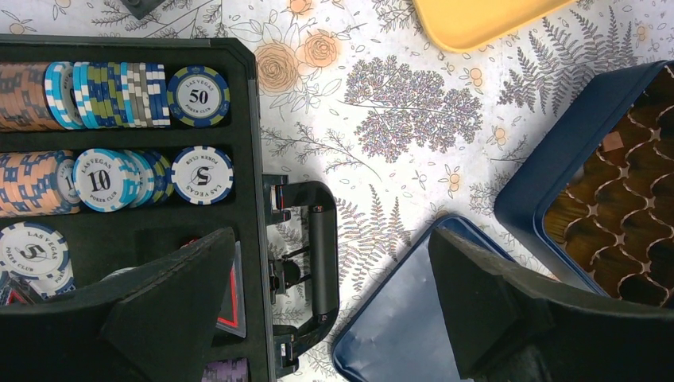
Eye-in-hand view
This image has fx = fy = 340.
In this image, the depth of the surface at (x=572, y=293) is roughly 77 mm.
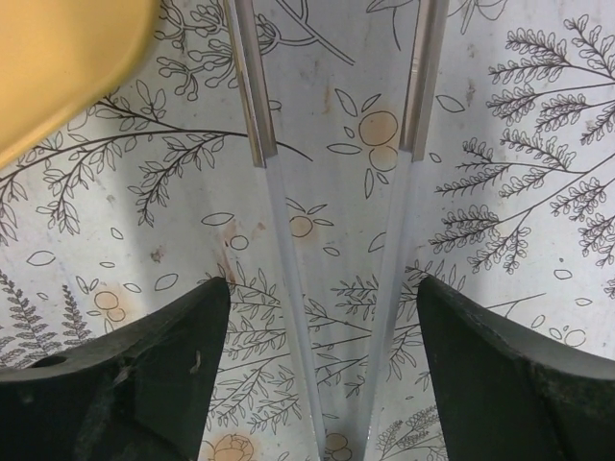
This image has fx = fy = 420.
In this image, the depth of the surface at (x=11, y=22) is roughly 127 mm.
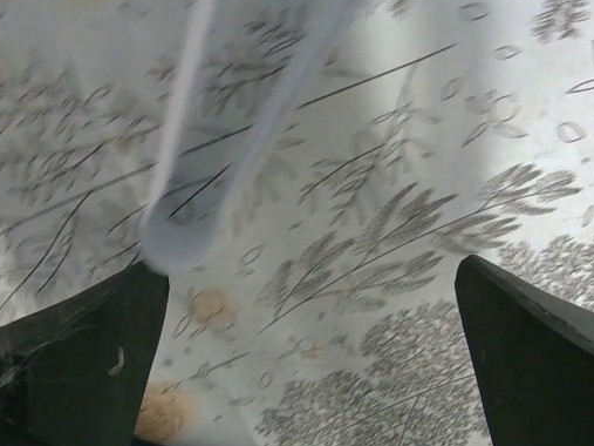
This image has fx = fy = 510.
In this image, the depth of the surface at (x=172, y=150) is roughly 137 mm.
